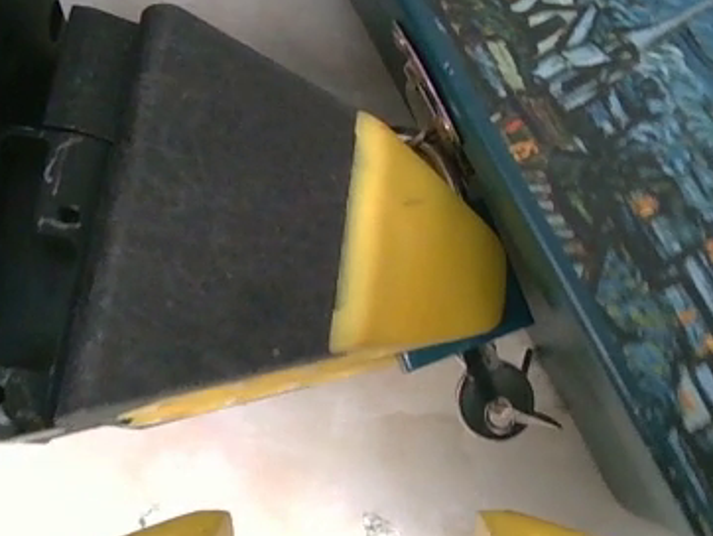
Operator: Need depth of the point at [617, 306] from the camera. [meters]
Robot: 0.099m
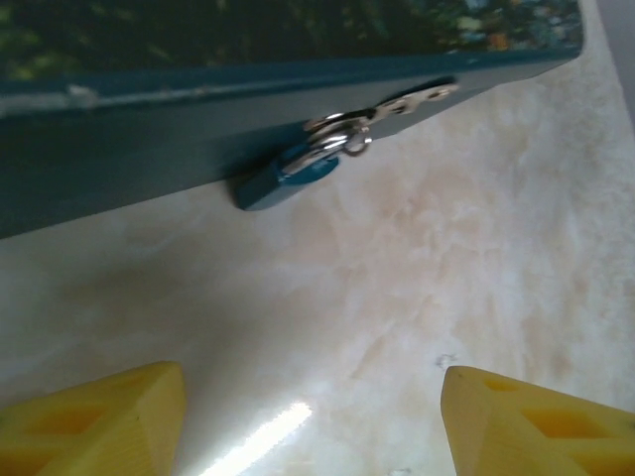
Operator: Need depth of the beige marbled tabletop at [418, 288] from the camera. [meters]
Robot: 0.170m
